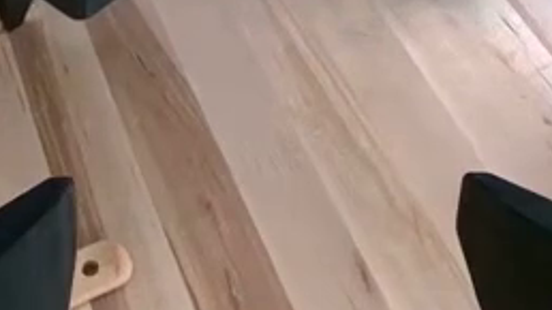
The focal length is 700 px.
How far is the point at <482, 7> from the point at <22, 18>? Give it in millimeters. Close to 292mm.
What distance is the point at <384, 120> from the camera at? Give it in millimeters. Looks like 402mm.
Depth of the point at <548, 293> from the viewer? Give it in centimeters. Somewhere near 9cm.
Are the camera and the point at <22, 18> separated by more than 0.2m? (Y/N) Y
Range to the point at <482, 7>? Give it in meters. Somewhere near 0.46m.
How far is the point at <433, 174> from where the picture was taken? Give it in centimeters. Close to 39cm.
